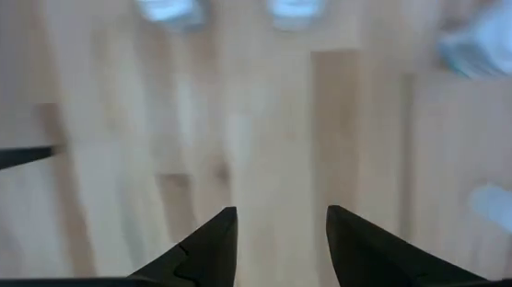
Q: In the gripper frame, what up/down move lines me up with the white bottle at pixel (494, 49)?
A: up 6.4 cm
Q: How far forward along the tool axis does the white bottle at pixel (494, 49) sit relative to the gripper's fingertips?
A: approx. 13.9 cm
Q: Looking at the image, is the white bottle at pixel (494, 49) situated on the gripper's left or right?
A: right
